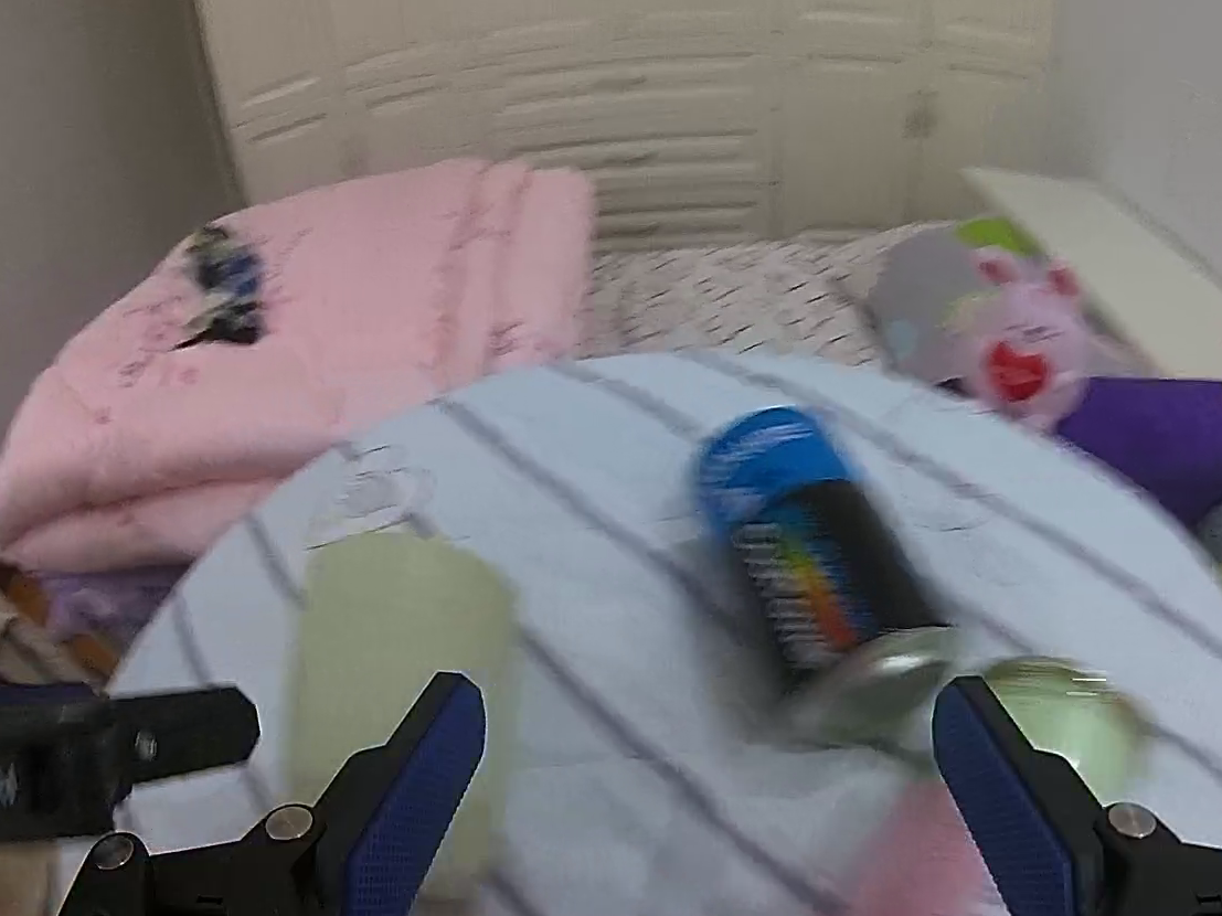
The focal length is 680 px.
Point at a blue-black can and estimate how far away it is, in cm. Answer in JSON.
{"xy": [861, 639], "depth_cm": 18.9}
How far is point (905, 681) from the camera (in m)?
0.195
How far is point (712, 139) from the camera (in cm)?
163.9
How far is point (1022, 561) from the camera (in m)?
0.275
